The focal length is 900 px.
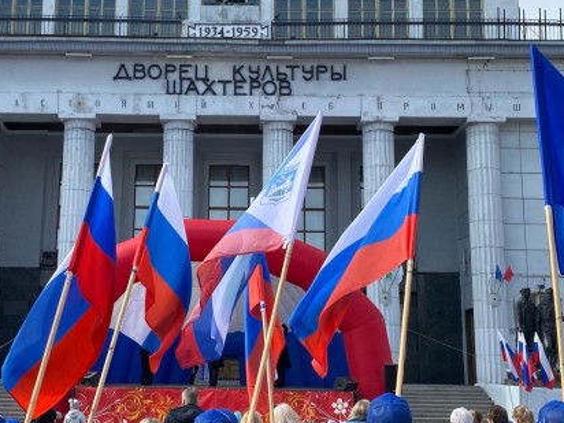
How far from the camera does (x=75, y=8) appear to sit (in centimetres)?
3491

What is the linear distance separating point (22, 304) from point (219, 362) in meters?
11.9

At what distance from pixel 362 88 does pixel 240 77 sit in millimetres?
4314

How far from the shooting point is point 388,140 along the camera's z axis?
31628mm

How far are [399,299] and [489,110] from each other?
24.2 feet

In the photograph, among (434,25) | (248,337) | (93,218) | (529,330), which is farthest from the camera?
(434,25)

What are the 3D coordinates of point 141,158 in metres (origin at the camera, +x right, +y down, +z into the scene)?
(-5.45, -2.08, 34.63)

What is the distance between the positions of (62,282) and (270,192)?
2.62 m

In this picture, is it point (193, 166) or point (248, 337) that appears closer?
point (248, 337)

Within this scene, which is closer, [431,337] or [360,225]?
[360,225]

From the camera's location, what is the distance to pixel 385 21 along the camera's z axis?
33149mm

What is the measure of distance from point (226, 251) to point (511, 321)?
21891 millimetres

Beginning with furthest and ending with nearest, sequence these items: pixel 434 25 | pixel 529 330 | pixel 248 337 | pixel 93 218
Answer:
pixel 434 25, pixel 529 330, pixel 248 337, pixel 93 218

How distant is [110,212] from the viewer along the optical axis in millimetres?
9690

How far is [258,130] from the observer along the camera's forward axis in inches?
1334

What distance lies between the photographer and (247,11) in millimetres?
32290

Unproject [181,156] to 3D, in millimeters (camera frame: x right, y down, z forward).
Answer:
(-3496, -1904, 31050)

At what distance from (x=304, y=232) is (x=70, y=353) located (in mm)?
26071

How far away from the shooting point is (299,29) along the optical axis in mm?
33952

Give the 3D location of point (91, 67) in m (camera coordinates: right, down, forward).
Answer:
(-6.77, -5.10, 31.50)

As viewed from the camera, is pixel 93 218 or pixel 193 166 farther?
pixel 193 166

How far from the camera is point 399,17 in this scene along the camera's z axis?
116 feet

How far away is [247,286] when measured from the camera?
12.4 metres
